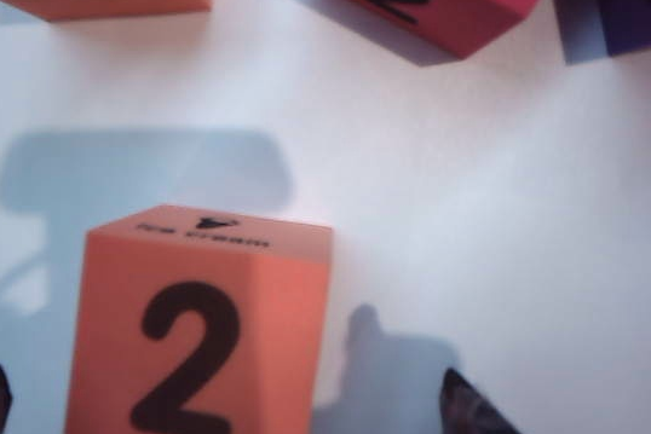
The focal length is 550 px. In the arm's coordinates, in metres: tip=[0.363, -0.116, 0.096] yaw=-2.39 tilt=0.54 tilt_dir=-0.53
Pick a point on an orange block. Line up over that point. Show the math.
Orange block: at (203, 305)
Going straight down, the gripper lands at: (237, 363)
Gap right in the image ≈ -0.007 m
Gap up in the image ≈ 0.010 m
Image right, in the arm's axes = (cos(yaw), sin(yaw)) = (cos(-2.39), sin(-2.39)) = (-0.731, -0.683)
Image up, in the arm's axes = (-sin(yaw), cos(yaw)) = (0.683, -0.731)
Move = gap right · image right + gap up · image up = -0.007 · (-0.731, -0.683) + 0.010 · (0.683, -0.731) = (0.012, -0.003) m
New position = tip + move = (0.363, -0.116) + (0.012, -0.003) = (0.375, -0.119) m
Length of the move = √(0.012² + (-0.003)²) = 0.012 m
Lined up before the move (within 0.02 m)? 0.012 < 0.02, so yes
